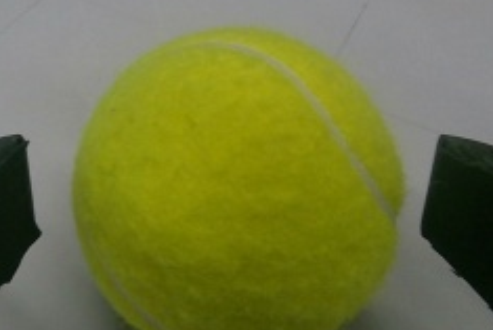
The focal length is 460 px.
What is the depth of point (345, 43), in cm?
17.3
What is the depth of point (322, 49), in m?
0.171
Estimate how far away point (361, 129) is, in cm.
7.5
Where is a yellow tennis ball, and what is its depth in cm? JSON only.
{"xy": [236, 194], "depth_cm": 6.7}
